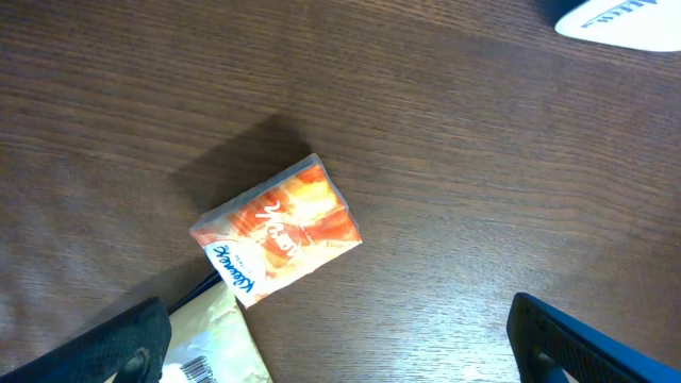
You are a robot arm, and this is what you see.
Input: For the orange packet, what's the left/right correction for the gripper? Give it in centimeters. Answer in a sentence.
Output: Measured sideways from the fingers, the position of the orange packet is 2.9 cm left.
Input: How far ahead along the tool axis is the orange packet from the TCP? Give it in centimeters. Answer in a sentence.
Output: The along-axis distance from the fingertips to the orange packet works out to 7.6 cm.
